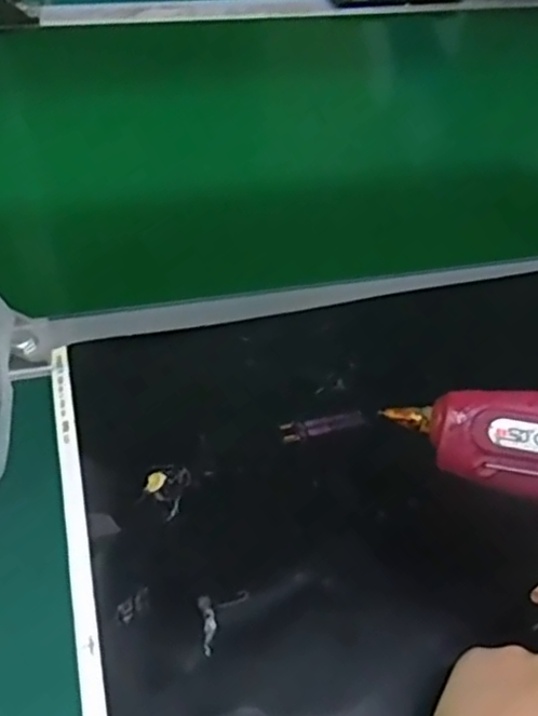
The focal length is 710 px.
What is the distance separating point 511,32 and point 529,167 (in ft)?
0.843

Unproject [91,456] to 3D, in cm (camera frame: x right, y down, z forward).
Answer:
(-9.2, 5.1, 37.6)

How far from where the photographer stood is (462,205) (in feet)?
3.678

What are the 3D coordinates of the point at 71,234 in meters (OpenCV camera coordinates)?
(-0.248, -0.156, 0.896)

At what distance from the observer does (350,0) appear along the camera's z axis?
739 mm

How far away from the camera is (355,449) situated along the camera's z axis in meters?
0.388

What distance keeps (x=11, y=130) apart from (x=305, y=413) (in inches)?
21.96

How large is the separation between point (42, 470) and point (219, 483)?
91mm

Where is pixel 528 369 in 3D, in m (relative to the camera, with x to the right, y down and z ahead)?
(0.162, 0.007, 0.438)

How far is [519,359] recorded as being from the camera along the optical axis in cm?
43.9

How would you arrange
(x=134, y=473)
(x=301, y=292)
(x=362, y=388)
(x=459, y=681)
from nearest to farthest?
1. (x=459, y=681)
2. (x=134, y=473)
3. (x=362, y=388)
4. (x=301, y=292)

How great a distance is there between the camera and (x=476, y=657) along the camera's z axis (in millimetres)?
295

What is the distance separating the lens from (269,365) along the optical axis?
1.388 ft

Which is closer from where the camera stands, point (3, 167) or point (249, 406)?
point (249, 406)

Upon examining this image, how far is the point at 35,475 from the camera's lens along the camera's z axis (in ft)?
1.213

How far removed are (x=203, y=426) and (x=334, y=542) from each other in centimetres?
9.4

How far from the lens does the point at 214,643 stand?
32.2 centimetres

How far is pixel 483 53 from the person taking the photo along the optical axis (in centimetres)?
91.2

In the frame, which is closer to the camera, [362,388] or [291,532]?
[291,532]

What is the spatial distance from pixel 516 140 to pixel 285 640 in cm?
96.2

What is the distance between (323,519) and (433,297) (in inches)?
6.93

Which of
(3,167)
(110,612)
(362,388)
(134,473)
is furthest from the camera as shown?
(3,167)

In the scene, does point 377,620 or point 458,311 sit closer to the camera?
point 377,620
